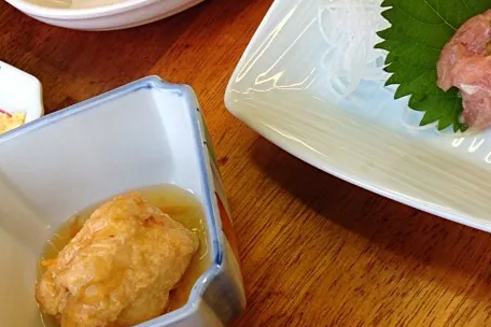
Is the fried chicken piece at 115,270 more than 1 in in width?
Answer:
yes
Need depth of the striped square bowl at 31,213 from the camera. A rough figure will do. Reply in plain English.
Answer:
Depth: 18 in.
